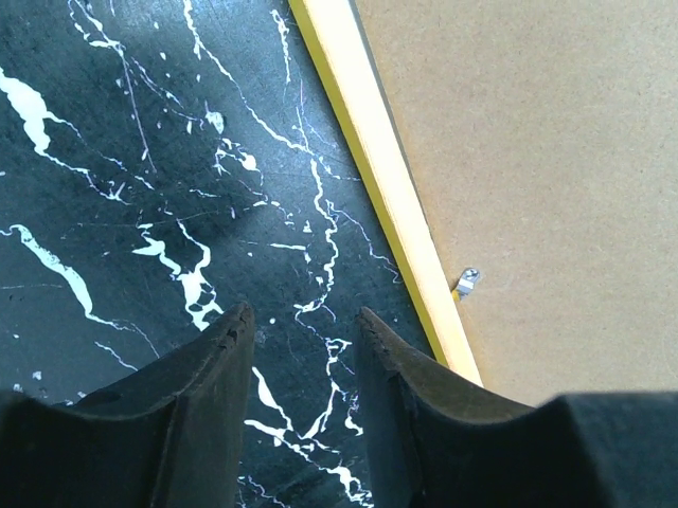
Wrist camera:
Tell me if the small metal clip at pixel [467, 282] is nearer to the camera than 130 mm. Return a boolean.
False
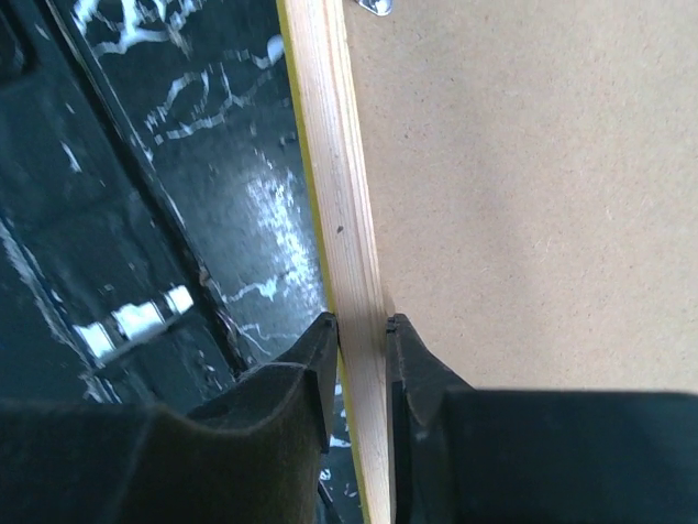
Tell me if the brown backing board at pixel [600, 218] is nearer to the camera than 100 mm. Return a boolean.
False
